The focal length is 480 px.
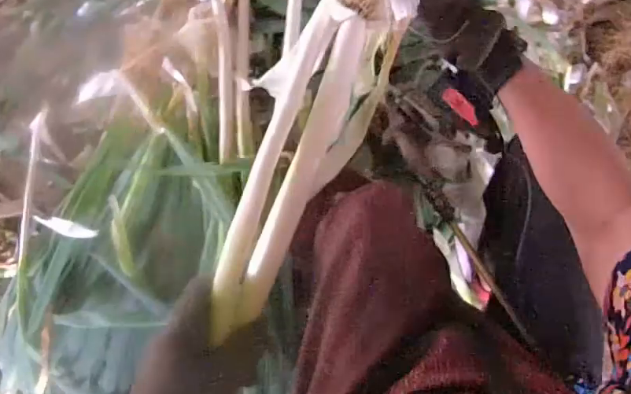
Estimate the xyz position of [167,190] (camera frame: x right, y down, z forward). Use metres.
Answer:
(-0.216, -0.008, 0.687)

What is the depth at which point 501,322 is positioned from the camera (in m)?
0.509

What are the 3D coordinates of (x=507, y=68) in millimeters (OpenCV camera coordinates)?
(160, -94, 361)

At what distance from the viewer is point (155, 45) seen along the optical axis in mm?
726

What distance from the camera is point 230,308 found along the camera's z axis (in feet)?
1.068

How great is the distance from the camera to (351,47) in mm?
356

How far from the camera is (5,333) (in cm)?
68.3

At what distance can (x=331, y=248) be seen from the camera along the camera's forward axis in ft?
1.869

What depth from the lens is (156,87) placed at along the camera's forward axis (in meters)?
0.710

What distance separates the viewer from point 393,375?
1.514 ft

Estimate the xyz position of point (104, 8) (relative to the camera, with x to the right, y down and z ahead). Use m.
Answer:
(-0.523, -0.472, 1.061)

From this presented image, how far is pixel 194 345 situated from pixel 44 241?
51.2 centimetres

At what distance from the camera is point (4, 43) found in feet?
3.967
